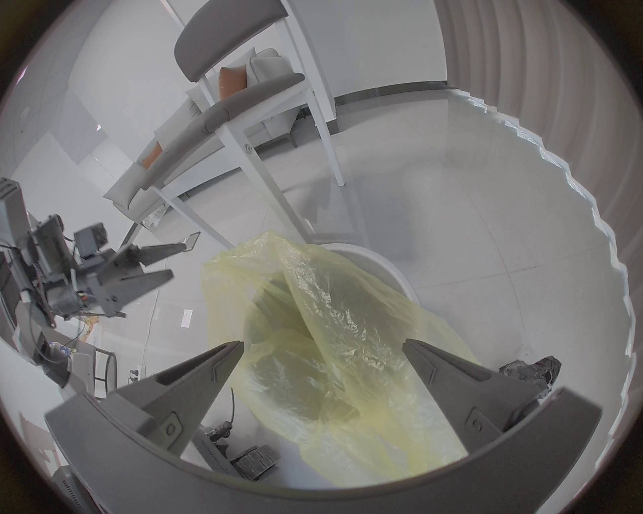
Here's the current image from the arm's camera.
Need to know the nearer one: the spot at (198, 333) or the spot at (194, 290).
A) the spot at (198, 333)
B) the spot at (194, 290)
A)

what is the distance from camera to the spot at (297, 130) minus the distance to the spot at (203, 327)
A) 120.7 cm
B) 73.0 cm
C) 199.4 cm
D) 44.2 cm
B)

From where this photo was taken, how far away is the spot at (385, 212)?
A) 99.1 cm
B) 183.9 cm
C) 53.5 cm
C)

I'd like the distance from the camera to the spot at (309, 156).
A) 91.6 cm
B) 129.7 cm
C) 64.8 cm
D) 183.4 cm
A)

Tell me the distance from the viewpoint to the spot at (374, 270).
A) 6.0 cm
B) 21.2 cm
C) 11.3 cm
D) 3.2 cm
B)

